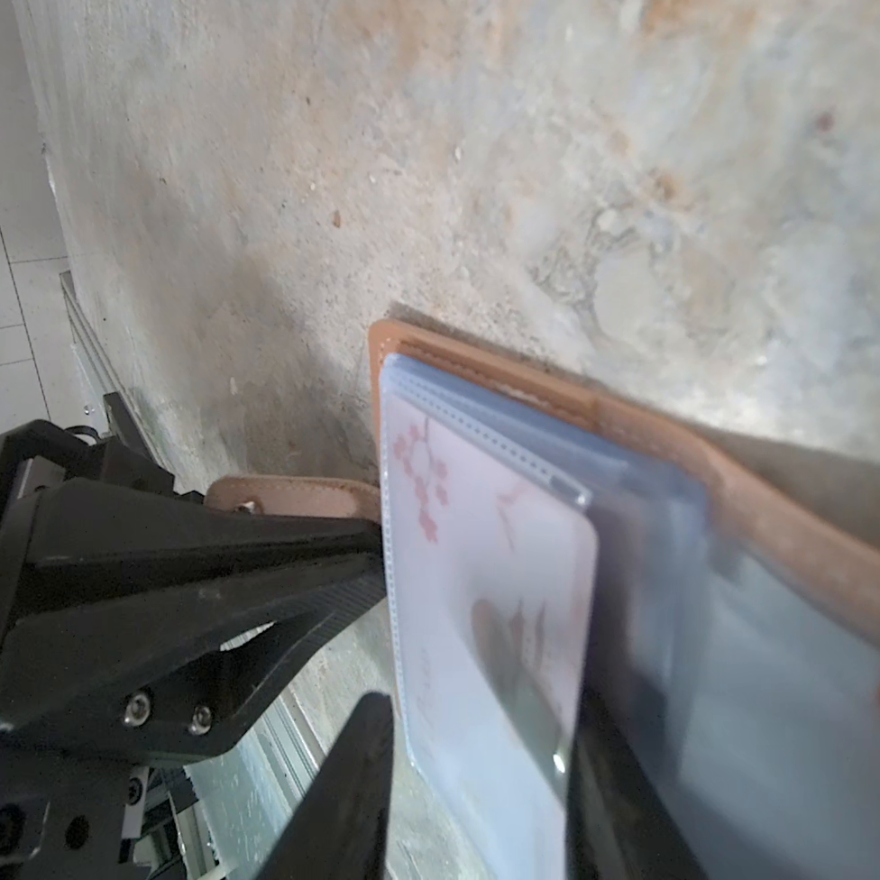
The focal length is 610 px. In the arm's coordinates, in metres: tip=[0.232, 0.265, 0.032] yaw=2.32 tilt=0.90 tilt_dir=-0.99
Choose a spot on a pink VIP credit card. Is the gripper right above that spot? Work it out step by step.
Pink VIP credit card: at (488, 544)
Where the gripper would land: (524, 684)
Gap right in the image ≈ -0.011 m
Gap up in the image ≈ 0.019 m
Image right, in the arm's axes = (cos(yaw), sin(yaw)) = (cos(2.32), sin(2.32)) = (-0.681, 0.732)
Image up, in the arm's axes = (-sin(yaw), cos(yaw)) = (-0.732, -0.681)
Move = gap right * image right + gap up * image up = -0.011 * (-0.681, 0.732) + 0.019 * (-0.732, -0.681) = (-0.006, -0.021) m
New position = tip + move = (0.232, 0.265) + (-0.006, -0.021) = (0.226, 0.244) m
Distance to move = sqrt((-0.006)^2 + (-0.021)^2) = 0.022 m
Lined up (within 0.02 m)? 0.022 >= 0.02, so no
